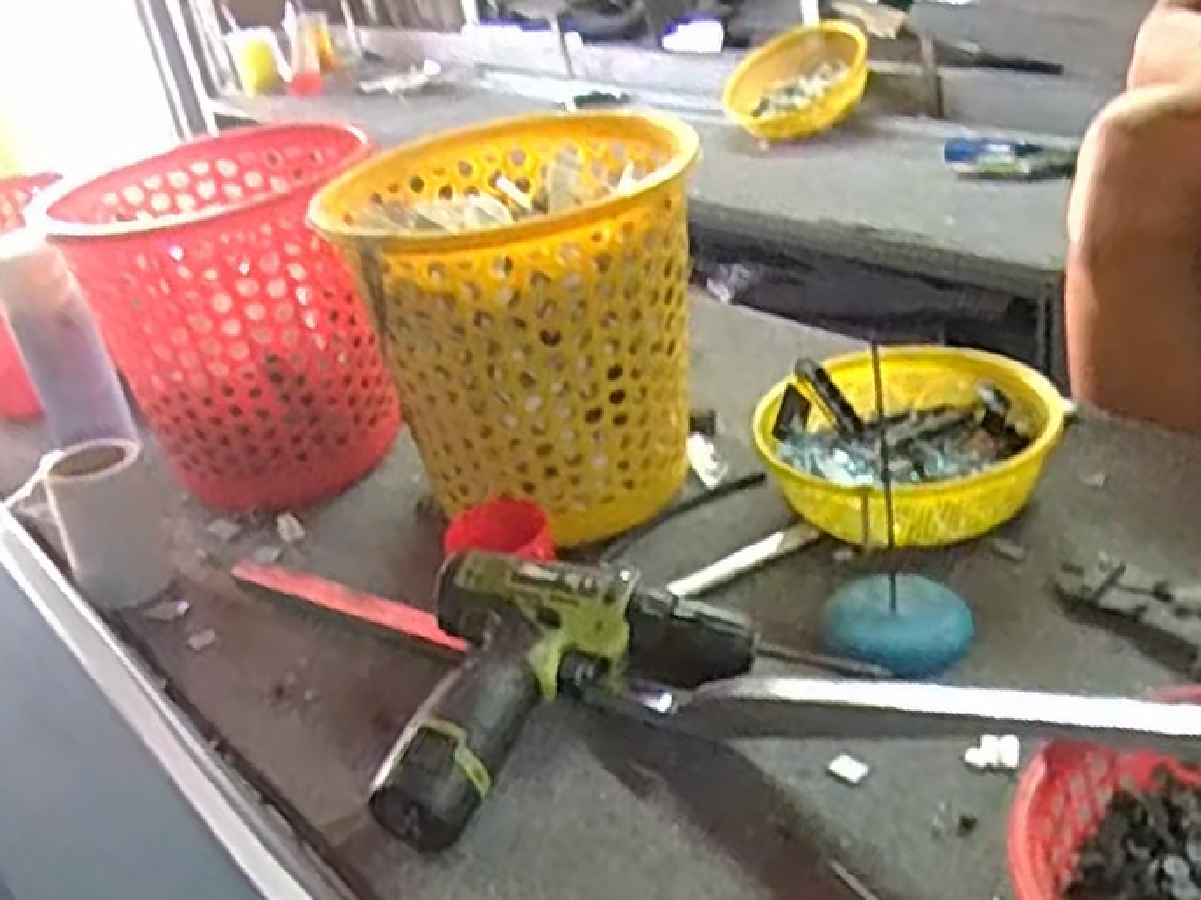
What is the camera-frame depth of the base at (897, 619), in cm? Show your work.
Edges: (821, 625), (974, 625)
True size across the line of sight ≈ 8.6 cm
Size in pixels = 974 - 821 = 153 px
Focal length ≈ 1260 px
Distance = focal length × true size / size in pixels = 1260 × 8.6 / 153 = 70.8 cm
